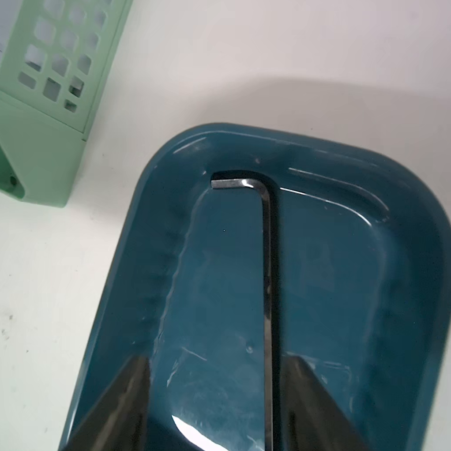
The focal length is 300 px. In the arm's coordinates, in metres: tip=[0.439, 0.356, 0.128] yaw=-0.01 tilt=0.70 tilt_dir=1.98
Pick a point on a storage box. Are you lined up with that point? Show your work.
Storage box: at (445, 261)
Spot straight below the gripper: (262, 314)
Gap right in the image: about 0.087 m
Gap up in the image: about 0.034 m
Image right, in the arm's axes = (cos(yaw), sin(yaw)) = (cos(-0.01), sin(-0.01)) = (1.000, -0.010)
Image up, in the arm's axes = (-sin(yaw), cos(yaw)) = (0.010, 1.000)
Move = gap right * image right + gap up * image up = 0.087 * (1.000, -0.010) + 0.034 * (0.010, 1.000) = (0.087, 0.033) m
Goal = tip + move = (0.439, 0.356) + (0.087, 0.033) = (0.526, 0.389) m
Length of the move = sqrt(0.087^2 + 0.033^2) = 0.093 m
Lined up (within 0.02 m)? 0.093 >= 0.02, so no
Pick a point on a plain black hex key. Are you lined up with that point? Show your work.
Plain black hex key: at (269, 284)
Spot straight below the gripper: (262, 314)
Gap right in the image: about 0.005 m
Gap up in the image: about 0.018 m
Image right, in the arm's axes = (cos(yaw), sin(yaw)) = (cos(-0.01), sin(-0.01)) = (1.000, -0.010)
Image up, in the arm's axes = (-sin(yaw), cos(yaw)) = (0.010, 1.000)
Move = gap right * image right + gap up * image up = 0.005 * (1.000, -0.010) + 0.018 * (0.010, 1.000) = (0.005, 0.018) m
Goal = tip + move = (0.439, 0.356) + (0.005, 0.018) = (0.444, 0.374) m
Length of the move = sqrt(0.005^2 + 0.018^2) = 0.019 m
Lined up (within 0.02 m)? 0.019 < 0.02, so yes
